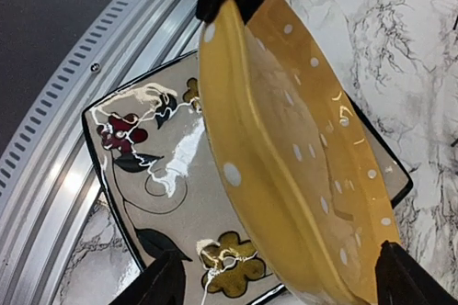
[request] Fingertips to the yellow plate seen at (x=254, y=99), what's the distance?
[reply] 5.5 cm
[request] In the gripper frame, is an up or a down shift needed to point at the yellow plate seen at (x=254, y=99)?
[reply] up
